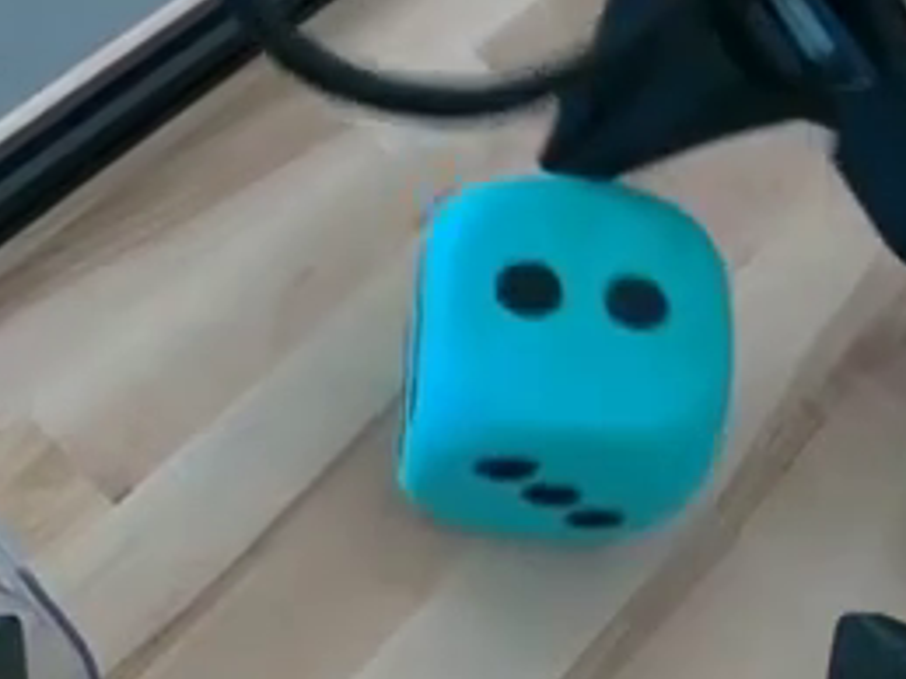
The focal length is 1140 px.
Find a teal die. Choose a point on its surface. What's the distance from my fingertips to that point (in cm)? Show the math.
Where the fingertips would meet: at (437, 657), depth ≈ 11.0 cm
Teal die: at (564, 355), depth ≈ 28.5 cm
Ahead = object depth - fingertip depth = 28.5 - 11.0 = 17.5 cm
Right of the fingertips ≈ 4.8 cm
Down from the fingertips ≈ -4.5 cm
Distance = √(ahead² + right² + down²) = √(17.5² + 4.8² + (-4.5)²) = 18.7 cm
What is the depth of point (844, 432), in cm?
37.2
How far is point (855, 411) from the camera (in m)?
0.375
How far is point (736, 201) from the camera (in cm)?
40.7
